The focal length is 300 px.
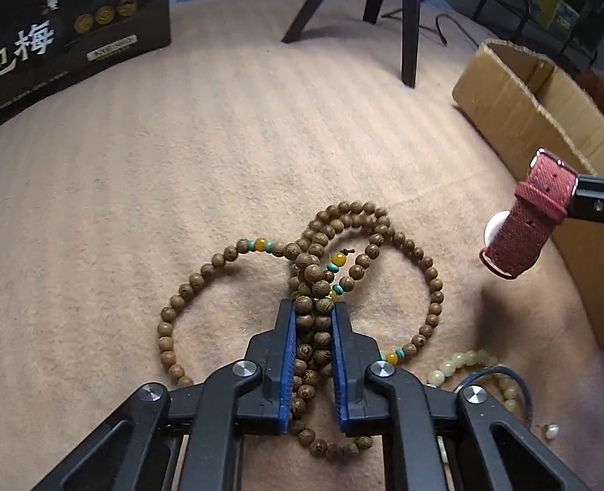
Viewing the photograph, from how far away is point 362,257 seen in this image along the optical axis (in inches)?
5.47

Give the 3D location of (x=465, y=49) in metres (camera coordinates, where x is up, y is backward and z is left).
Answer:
(0.253, -0.292, -0.211)

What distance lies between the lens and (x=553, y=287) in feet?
0.498

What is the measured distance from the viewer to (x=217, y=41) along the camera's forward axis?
222mm

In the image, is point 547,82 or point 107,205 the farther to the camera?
point 547,82

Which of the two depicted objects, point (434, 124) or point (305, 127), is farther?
point (434, 124)

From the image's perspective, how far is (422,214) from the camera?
16.2 cm

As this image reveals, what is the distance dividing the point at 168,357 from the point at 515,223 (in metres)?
0.142

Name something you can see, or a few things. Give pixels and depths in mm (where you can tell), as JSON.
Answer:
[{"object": "wooden bead necklace", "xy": [310, 276]}, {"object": "tan blanket", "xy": [113, 197], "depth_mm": 143}]

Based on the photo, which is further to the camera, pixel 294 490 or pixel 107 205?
pixel 107 205

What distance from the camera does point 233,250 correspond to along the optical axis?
0.440 feet

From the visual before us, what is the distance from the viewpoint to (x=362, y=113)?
19.5 cm

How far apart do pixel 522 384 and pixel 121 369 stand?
0.196 meters

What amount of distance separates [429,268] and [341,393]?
9.3 centimetres

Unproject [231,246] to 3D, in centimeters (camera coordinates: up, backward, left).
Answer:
(-0.1, -13.5, 3.2)

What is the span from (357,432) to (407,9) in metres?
0.282

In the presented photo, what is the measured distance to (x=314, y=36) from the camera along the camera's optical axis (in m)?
0.244

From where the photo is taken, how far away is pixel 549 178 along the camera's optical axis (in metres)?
0.078
